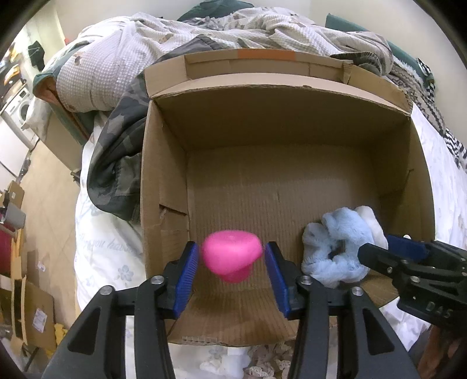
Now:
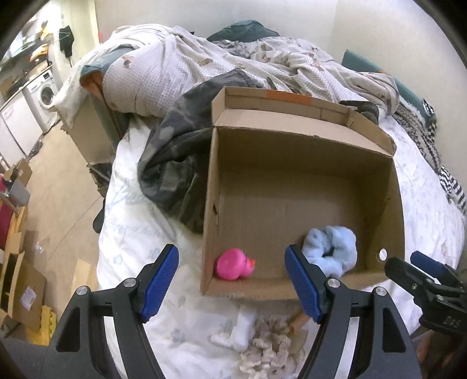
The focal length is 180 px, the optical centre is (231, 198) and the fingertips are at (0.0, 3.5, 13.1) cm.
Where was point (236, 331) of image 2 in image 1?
[226, 362]
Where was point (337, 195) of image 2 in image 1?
[343, 170]
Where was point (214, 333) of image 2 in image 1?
[204, 360]
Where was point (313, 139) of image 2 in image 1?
[303, 91]
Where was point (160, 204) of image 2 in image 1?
[115, 213]
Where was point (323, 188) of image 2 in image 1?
[324, 162]
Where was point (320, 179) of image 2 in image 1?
[319, 150]
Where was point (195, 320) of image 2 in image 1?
[178, 349]
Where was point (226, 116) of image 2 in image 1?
[179, 85]
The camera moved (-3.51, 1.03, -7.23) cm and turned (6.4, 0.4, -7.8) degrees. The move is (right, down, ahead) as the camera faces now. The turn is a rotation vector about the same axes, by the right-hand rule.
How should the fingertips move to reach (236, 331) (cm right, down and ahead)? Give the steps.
Match in image 1: (226, 362)
Lens distortion: too large to triangulate
Depth by eye ≈ 17.8 cm
Right of the camera ≈ 0.6 cm
Down from the camera ≈ 16.5 cm
From the fingertips = (right, down, depth) - fingertips = (0.6, 16.5, 17.8) - (0.0, 3.5, 13.1) = (0.6, 13.0, 4.7) cm
Between the fingers? no
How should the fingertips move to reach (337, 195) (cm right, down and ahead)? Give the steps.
Match in image 1: (343, 170)
Lens distortion: too large to triangulate
Depth by eye ≈ 28.5 cm
Right of the camera ≈ 19.2 cm
Down from the camera ≈ -0.6 cm
From the fingertips = (right, down, depth) - fingertips = (19.2, -0.6, 28.5) - (0.0, 3.5, 13.1) = (19.2, -4.1, 15.4) cm
Between the fingers? no
